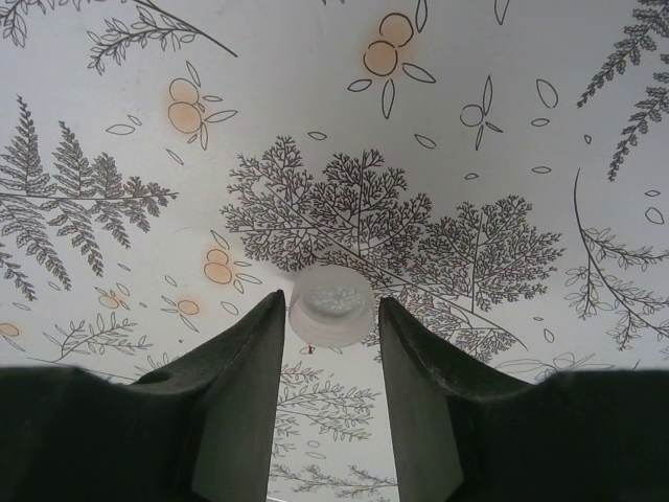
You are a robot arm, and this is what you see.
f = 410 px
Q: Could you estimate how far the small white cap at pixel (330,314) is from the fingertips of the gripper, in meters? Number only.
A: 0.007
